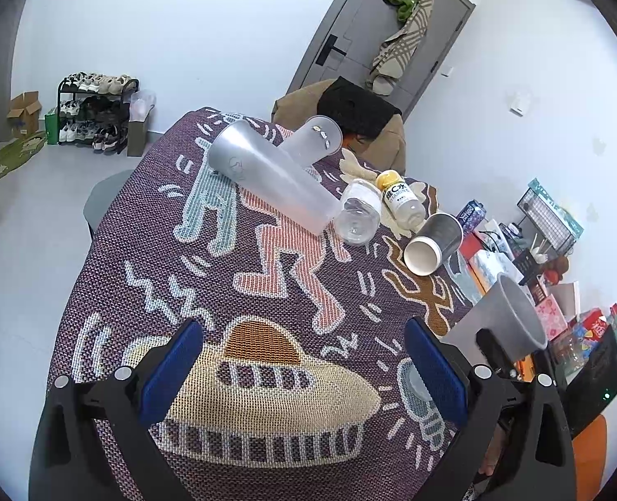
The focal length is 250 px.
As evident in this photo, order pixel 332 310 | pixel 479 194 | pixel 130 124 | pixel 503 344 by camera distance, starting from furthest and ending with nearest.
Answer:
pixel 130 124 > pixel 479 194 > pixel 332 310 > pixel 503 344

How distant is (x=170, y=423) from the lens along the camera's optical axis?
13.1cm

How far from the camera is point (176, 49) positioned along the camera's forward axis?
1.057 m

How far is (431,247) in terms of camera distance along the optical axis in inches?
14.00

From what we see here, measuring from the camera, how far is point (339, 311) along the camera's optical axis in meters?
0.275

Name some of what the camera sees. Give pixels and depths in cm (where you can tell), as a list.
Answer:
- brown coat (390,147): 88.2 cm
- shoe rack (95,108)
- grey paper cup (434,242): 36.1 cm
- vitamin bottle (399,195): 47.5 cm
- clear bottle (358,212)
- large frosted cup (269,178): 31.7 cm

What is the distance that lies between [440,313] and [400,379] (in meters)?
0.159

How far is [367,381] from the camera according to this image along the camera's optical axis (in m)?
0.228

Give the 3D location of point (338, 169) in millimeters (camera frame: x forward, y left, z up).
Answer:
(533, -66, 177)

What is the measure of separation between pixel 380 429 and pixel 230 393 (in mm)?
148

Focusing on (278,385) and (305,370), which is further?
(305,370)

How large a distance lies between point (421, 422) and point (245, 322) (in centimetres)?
22.3

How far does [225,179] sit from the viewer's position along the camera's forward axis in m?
0.347

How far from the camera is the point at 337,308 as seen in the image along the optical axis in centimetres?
27.6

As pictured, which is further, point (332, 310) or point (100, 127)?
point (100, 127)

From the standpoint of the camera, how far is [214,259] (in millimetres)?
251

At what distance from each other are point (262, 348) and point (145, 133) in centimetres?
177.8

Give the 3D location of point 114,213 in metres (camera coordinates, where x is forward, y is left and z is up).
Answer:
(0.202, 0.198, 0.038)
